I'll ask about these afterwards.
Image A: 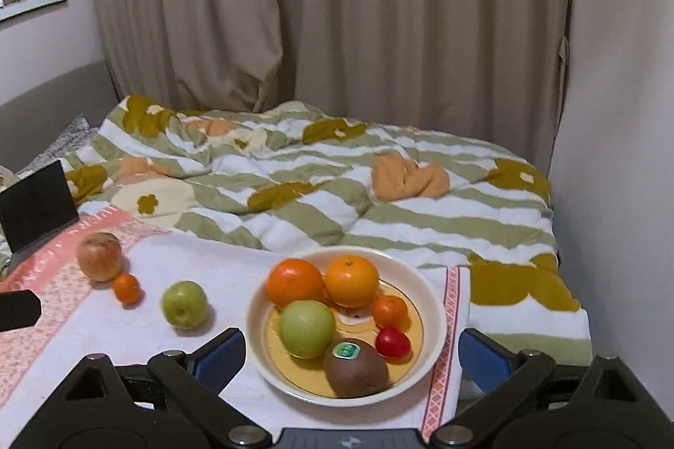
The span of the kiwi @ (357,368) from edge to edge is 5 cm.
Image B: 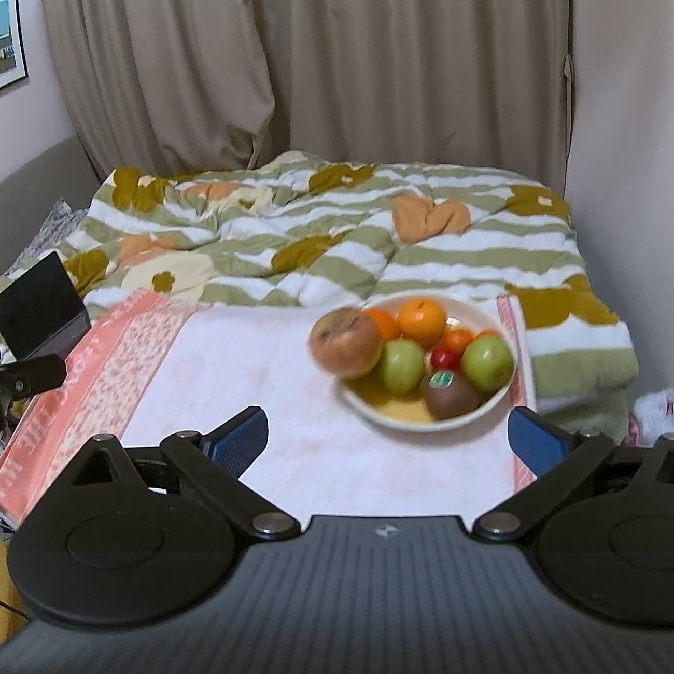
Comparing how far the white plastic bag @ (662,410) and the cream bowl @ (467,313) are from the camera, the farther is the white plastic bag.
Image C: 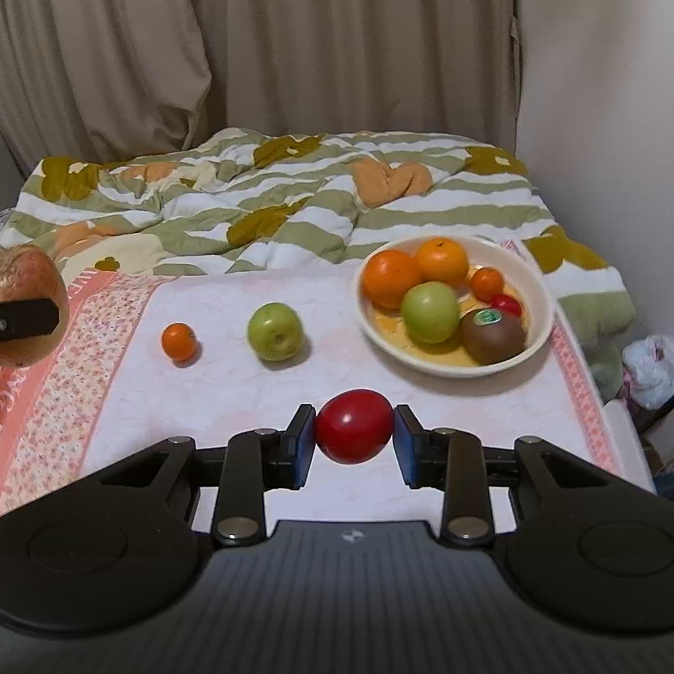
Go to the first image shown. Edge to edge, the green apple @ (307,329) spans 6 cm.
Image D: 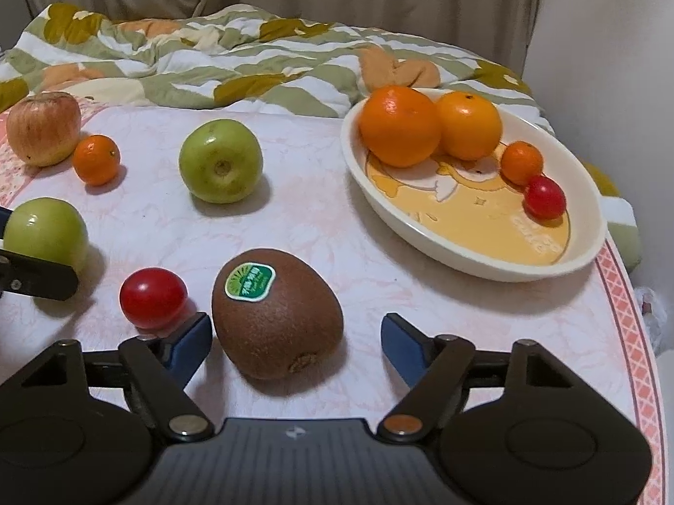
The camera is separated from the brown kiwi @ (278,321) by 13 cm.
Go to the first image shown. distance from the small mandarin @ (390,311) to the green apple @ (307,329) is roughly 9 cm
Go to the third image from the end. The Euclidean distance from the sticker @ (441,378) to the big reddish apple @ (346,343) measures 10 cm.
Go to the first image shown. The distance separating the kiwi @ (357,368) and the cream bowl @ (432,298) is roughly 12 cm.
